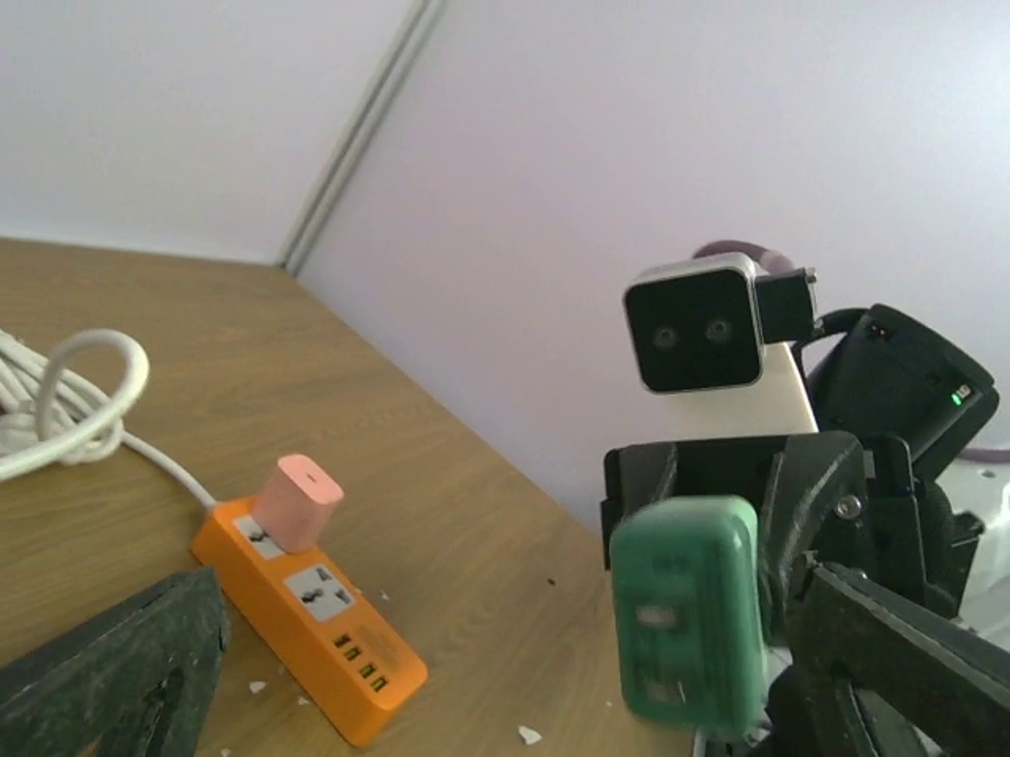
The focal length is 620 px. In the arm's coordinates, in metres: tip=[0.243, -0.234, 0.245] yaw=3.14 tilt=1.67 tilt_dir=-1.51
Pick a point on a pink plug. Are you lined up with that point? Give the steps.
Pink plug: pixel (292, 508)
Going straight down, the gripper lands: below the picture
Offset right in the picture ~ -0.038 m
Offset up in the picture ~ 0.242 m
Picture right, in the arm's axes = (cos(yaw), sin(yaw)) = (cos(3.14), sin(3.14)) = (-1.000, 0.002)
Picture up, in the arm's axes = (-sin(yaw), cos(yaw)) = (-0.002, -1.000)
Move = offset right * picture right + offset up * picture up = -0.038 * (-1.000, 0.002) + 0.242 * (-0.002, -1.000) = (0.038, -0.242) m
Goal = tip + move = (0.243, -0.234) + (0.038, -0.242) = (0.281, -0.476) m
Distance to move = sqrt(0.038**2 + (-0.242)**2) = 0.245 m
Lined up (within 0.02 m)? 0.245 >= 0.02, so no
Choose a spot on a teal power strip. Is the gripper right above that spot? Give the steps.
Teal power strip: pixel (682, 552)
Going straight down, the gripper lands: below the picture
Offset right in the picture ~ 0.032 m
Offset up in the picture ~ 0.024 m
Picture right, in the arm's axes = (cos(yaw), sin(yaw)) = (cos(3.14), sin(3.14)) = (-1.000, 0.002)
Picture up, in the arm's axes = (-sin(yaw), cos(yaw)) = (-0.002, -1.000)
Move = offset right * picture right + offset up * picture up = 0.032 * (-1.000, 0.002) + 0.024 * (-0.002, -1.000) = (-0.032, -0.024) m
Goal = tip + move = (0.243, -0.234) + (-0.032, -0.024) = (0.211, -0.258) m
Distance to move = sqrt((-0.032)**2 + (-0.024)**2) = 0.040 m
Lined up (within 0.02 m)? 0.040 >= 0.02, so no
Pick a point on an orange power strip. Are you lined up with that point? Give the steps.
Orange power strip: pixel (359, 671)
Going straight down, the gripper lands: below the picture
Offset right in the picture ~ 0.037 m
Offset up in the picture ~ 0.184 m
Picture right, in the arm's axes = (cos(yaw), sin(yaw)) = (cos(3.14), sin(3.14)) = (-1.000, 0.002)
Picture up, in the arm's axes = (-sin(yaw), cos(yaw)) = (-0.002, -1.000)
Move = offset right * picture right + offset up * picture up = 0.037 * (-1.000, 0.002) + 0.184 * (-0.002, -1.000) = (-0.037, -0.184) m
Goal = tip + move = (0.243, -0.234) + (-0.037, -0.184) = (0.206, -0.418) m
Distance to move = sqrt((-0.037)**2 + (-0.184)**2) = 0.188 m
Lined up (within 0.02 m)? 0.188 >= 0.02, so no
